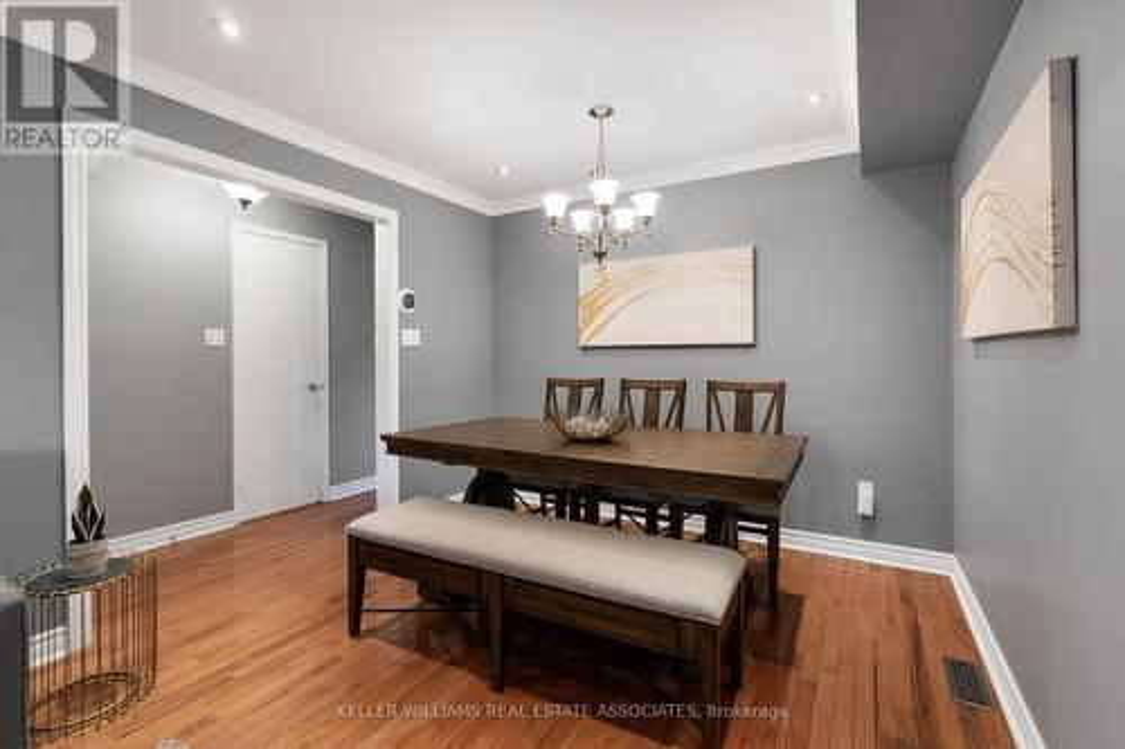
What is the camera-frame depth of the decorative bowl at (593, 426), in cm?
234.0
